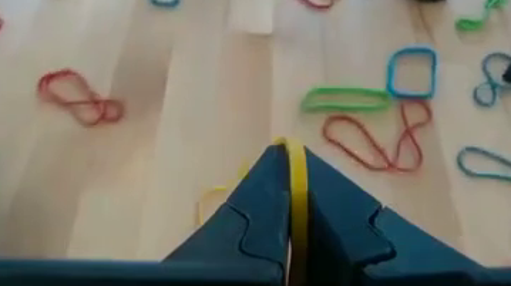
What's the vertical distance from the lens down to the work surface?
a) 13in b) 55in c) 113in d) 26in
a
